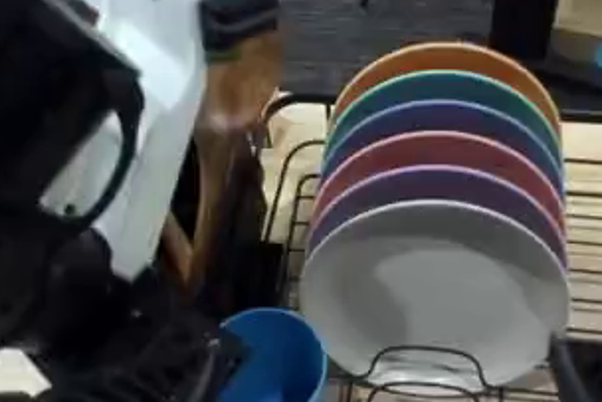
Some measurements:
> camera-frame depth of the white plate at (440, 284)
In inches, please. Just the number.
18.8
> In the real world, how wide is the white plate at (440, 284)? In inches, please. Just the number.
6.8
